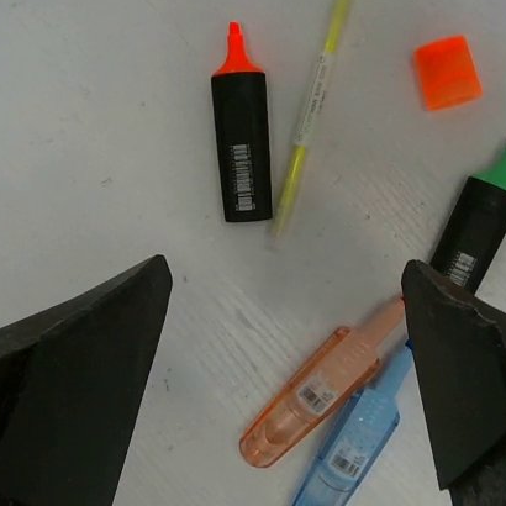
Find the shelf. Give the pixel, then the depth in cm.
I can't find the shelf in this picture.

Give the pixel coordinates of the thin yellow pen.
(x=316, y=99)

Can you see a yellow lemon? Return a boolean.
false

